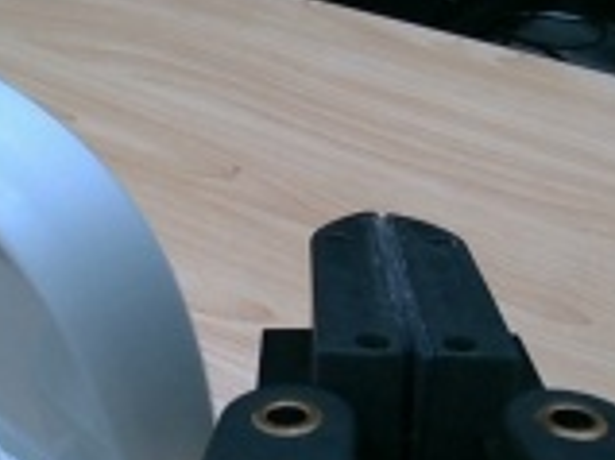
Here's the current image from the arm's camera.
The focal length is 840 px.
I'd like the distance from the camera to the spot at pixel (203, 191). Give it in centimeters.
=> 37.0 centimeters
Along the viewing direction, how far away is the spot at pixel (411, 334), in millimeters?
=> 85 millimeters
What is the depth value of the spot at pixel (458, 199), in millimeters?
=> 360 millimeters
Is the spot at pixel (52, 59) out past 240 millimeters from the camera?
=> yes
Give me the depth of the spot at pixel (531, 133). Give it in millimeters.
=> 397 millimeters
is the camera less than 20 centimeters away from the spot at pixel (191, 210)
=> no
